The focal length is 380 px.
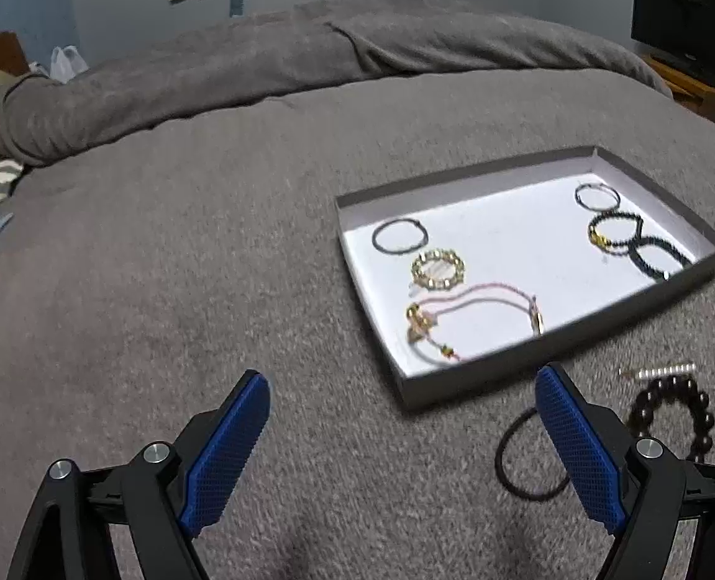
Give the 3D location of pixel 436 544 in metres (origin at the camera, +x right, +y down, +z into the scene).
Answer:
(0.033, 0.123, 0.151)

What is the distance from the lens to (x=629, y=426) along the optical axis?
159 mm

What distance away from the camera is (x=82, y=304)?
12.98 inches

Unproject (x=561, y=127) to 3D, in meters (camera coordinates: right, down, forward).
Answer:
(0.284, -0.231, 0.451)

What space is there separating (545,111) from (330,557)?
0.615 m

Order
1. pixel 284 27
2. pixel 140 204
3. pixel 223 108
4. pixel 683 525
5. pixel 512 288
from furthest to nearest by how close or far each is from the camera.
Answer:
pixel 284 27, pixel 223 108, pixel 140 204, pixel 512 288, pixel 683 525

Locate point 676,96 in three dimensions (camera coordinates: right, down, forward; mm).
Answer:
(1094, -674, 854)

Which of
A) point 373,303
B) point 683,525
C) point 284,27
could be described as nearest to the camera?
point 683,525

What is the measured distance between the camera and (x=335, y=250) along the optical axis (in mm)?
328

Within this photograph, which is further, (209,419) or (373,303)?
(373,303)

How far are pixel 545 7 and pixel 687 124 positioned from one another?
7.113 ft

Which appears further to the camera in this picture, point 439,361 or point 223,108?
point 223,108

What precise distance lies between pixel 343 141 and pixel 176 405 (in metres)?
0.389

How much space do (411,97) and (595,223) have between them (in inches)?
16.32

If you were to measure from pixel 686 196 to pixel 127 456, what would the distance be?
0.571m

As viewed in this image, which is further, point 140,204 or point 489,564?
point 140,204

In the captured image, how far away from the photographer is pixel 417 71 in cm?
68.3

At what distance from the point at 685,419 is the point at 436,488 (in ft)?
0.544

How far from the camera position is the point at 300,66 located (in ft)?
2.223

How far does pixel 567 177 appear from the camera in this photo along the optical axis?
1.152ft

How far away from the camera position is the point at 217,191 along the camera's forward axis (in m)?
0.443

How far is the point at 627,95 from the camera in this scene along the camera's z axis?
0.547 m

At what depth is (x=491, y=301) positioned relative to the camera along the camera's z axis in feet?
0.841
